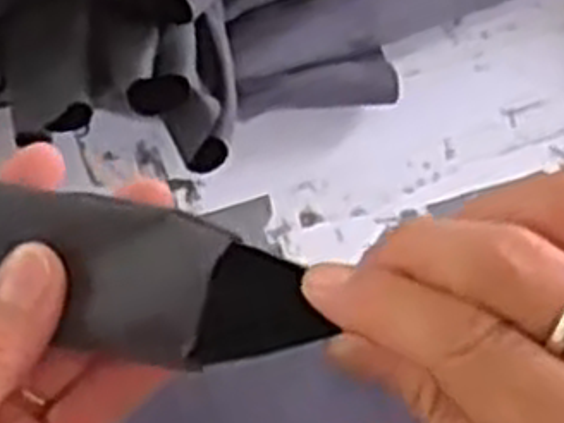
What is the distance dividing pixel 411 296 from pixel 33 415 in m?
0.115

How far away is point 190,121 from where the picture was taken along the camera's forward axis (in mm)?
423

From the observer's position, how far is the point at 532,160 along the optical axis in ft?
1.612

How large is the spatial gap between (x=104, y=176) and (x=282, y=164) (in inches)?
2.69

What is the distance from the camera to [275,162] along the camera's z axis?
0.477 metres

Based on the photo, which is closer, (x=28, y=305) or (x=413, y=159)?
(x=28, y=305)

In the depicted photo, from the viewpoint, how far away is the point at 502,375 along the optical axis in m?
0.263

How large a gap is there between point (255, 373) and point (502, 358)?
0.166 meters

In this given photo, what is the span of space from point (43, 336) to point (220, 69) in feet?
0.484

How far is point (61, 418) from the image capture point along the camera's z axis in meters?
0.332

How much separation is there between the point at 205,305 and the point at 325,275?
0.100 feet

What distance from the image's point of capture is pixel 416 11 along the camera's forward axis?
494 mm

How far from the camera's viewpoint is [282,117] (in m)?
0.486

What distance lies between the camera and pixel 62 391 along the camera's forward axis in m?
0.334

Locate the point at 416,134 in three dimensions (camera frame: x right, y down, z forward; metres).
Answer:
(0.052, -0.030, 0.488)

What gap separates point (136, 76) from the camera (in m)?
0.415

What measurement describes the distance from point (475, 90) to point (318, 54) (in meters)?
0.069

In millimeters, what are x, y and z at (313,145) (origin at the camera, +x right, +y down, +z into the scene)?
(12, -26, 483)

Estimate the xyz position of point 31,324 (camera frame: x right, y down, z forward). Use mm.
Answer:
(-64, 29, 316)
